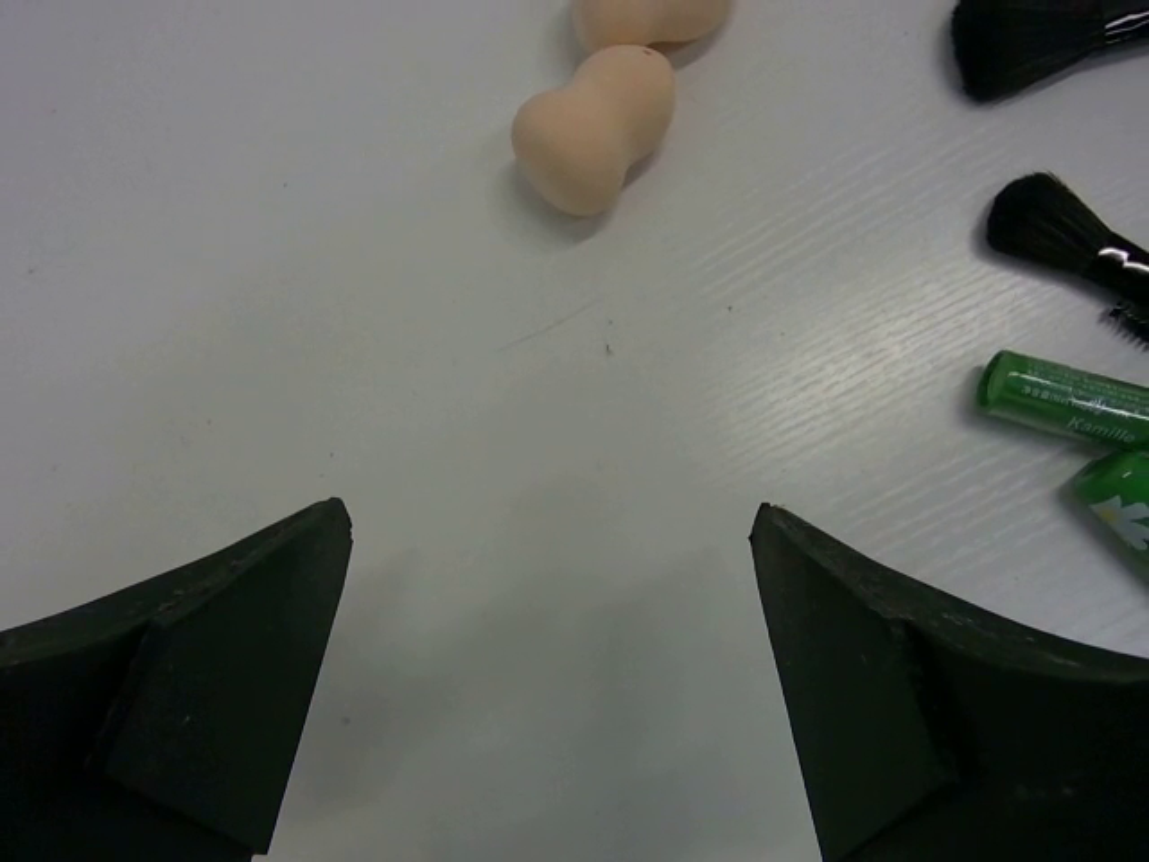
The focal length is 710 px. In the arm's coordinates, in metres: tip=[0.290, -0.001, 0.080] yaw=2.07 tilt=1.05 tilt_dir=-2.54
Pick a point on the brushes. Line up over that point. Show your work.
Brushes: at (1060, 232)
Spot straight below the gripper: (603, 530)
Error right in the picture: about 0.140 m
Error up in the picture: about 0.084 m
Picture right, in the arm's axes = (cos(yaw), sin(yaw)) = (cos(2.07), sin(2.07)) = (-0.479, 0.878)
Picture up, in the arm's axes = (-sin(yaw), cos(yaw)) = (-0.878, -0.479)
Move = error right * picture right + error up * picture up = 0.140 * (-0.479, 0.878) + 0.084 * (-0.878, -0.479) = (-0.141, 0.083) m
Goal = tip + move = (0.290, -0.001) + (-0.141, 0.083) = (0.149, 0.082) m
Distance to move = sqrt((-0.141)^2 + 0.083^2) = 0.164 m
Lined up already (within 0.02 m)? 0.164 >= 0.02, so no
